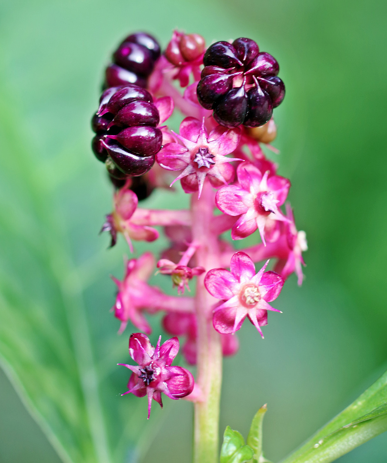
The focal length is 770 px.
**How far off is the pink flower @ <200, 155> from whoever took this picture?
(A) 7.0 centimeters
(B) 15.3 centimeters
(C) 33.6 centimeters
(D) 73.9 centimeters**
(A) 7.0 centimeters

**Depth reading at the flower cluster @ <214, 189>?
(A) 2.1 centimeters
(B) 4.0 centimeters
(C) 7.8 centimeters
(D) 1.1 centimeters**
(C) 7.8 centimeters

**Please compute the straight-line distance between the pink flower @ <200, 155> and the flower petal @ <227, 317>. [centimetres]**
1.5 centimeters

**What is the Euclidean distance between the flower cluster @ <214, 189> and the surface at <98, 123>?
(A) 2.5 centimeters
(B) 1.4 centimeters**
(B) 1.4 centimeters

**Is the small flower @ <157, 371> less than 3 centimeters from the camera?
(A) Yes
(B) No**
(B) No

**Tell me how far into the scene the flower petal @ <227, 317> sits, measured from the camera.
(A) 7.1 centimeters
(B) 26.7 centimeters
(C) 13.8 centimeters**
(A) 7.1 centimeters

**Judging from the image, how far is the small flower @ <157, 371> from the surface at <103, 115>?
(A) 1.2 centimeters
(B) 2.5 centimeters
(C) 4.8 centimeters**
(B) 2.5 centimeters

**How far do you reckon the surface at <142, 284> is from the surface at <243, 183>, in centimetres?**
1.8 centimeters

